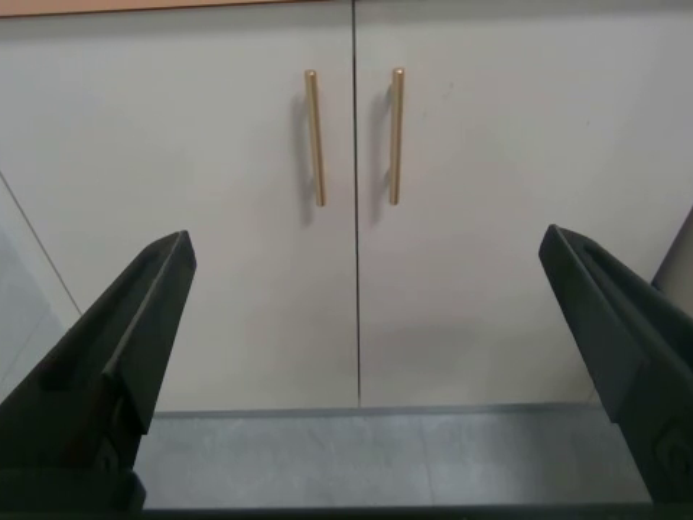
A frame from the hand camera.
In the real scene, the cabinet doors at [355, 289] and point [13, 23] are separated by 42.0 centimetres, point to point.
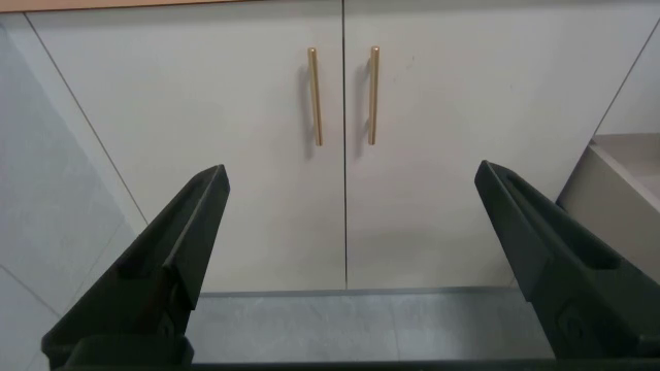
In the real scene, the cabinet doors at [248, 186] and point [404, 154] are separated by 25.5 centimetres, point to point.
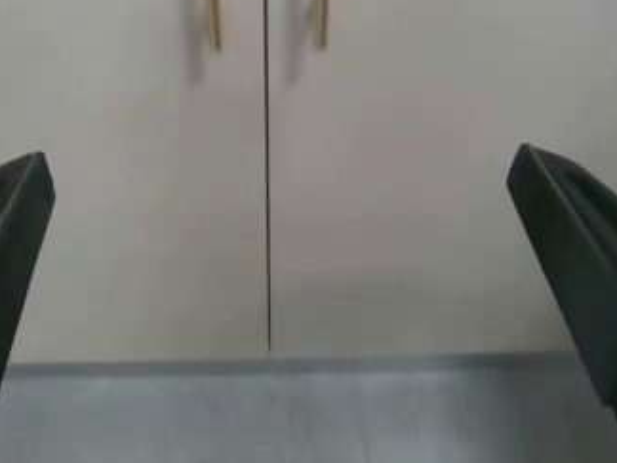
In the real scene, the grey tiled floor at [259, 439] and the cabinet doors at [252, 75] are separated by 48.1 centimetres, point to point.
